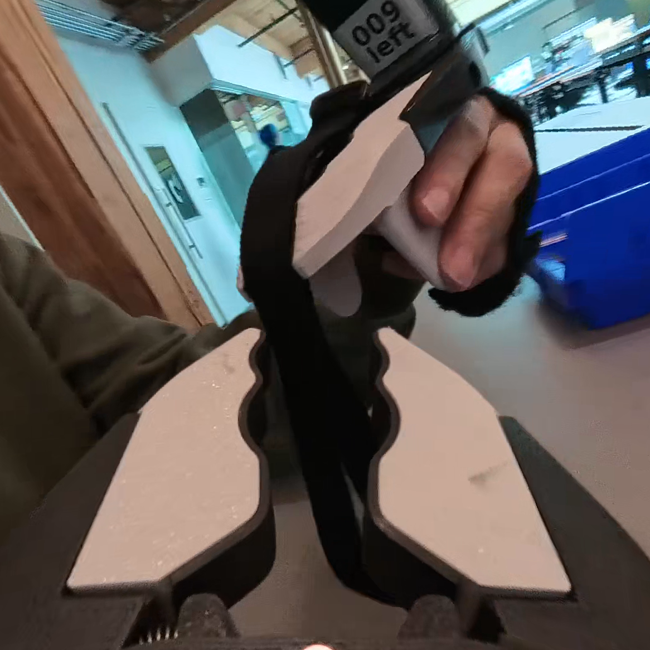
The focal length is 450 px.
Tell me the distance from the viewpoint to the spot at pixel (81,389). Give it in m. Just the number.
0.368
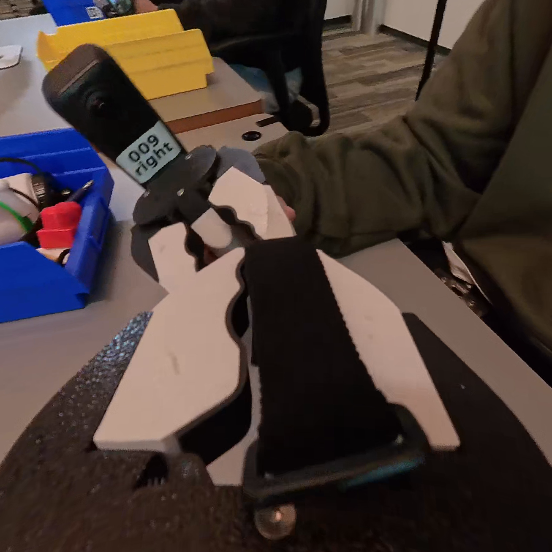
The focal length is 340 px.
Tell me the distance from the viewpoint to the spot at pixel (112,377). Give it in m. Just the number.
0.074
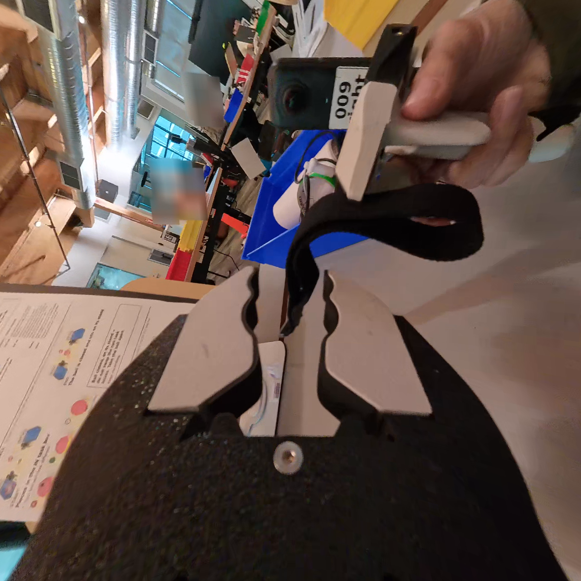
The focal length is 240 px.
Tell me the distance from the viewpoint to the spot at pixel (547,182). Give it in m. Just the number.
0.198
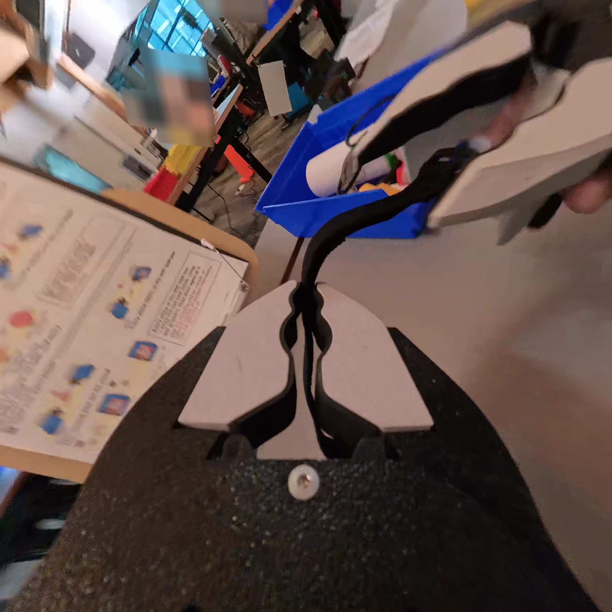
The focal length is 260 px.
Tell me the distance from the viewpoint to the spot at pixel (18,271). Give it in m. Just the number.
0.293
